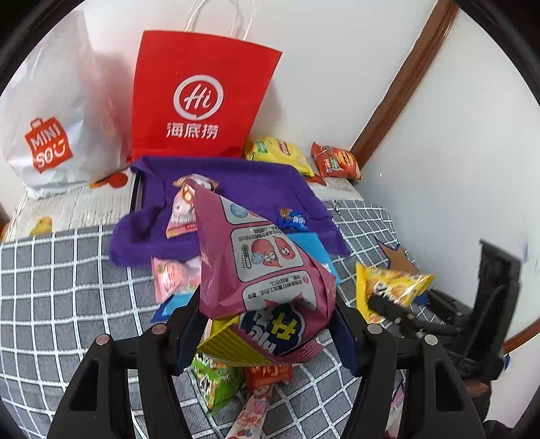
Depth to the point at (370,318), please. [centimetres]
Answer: 17.7
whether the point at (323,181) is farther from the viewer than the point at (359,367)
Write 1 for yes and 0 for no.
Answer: 1
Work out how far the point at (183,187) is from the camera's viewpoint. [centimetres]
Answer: 26.8
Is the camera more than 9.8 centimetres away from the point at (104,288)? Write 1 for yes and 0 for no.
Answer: 1
